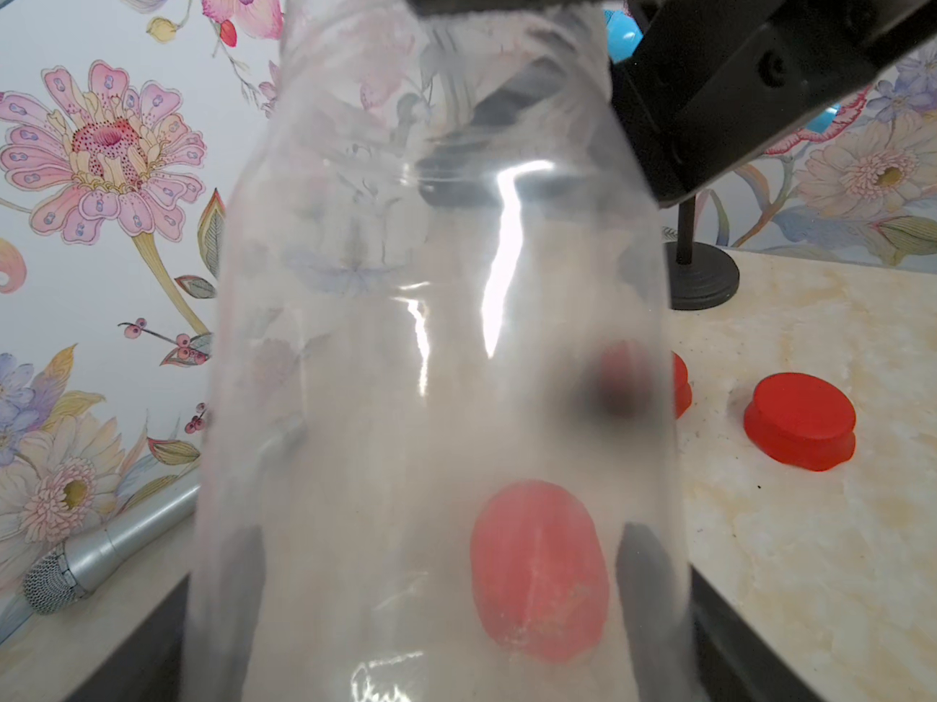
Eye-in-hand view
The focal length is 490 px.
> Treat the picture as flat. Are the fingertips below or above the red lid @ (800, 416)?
In the picture, the fingertips are below the red lid @ (800, 416).
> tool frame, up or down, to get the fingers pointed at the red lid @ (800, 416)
For pointing at the red lid @ (800, 416), the required vertical shift in the tool frame is down.
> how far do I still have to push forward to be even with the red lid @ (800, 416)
The fingertips would come level with the red lid @ (800, 416) after a forward move of 22.5 cm.
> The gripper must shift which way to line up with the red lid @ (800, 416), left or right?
In this image, the red lid @ (800, 416) sits on the gripper's right.
